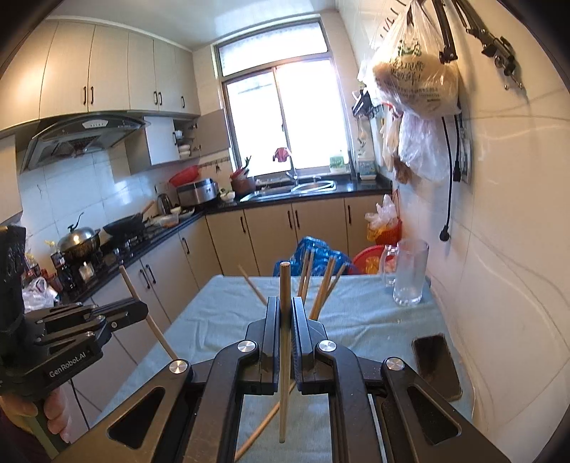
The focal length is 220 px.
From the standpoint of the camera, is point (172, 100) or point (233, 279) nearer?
point (233, 279)

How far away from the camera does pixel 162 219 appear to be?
1456 mm

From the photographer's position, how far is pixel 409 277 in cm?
44.5

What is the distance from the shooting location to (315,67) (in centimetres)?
153.5

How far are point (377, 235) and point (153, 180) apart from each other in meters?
1.927

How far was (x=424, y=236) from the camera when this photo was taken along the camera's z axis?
79.3 cm

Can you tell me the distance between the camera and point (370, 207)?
138.2cm

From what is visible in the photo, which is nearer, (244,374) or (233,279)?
(244,374)

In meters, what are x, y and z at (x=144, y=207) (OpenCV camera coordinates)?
(-1.214, -0.345, 1.649)

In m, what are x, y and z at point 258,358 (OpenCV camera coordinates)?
(-0.009, 0.042, 0.075)

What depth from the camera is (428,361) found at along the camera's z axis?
0.301m

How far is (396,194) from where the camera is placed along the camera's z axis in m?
1.177

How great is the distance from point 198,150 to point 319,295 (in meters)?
2.189

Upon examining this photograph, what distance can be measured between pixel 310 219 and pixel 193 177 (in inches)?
48.91

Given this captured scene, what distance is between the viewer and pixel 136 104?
105.3 cm

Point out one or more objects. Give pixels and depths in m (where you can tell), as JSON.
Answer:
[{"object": "clear glass mug", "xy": [410, 274]}, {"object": "dark phone", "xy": [436, 365], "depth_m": 0.285}]

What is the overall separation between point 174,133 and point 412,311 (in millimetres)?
2075

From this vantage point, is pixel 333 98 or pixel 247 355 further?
pixel 333 98
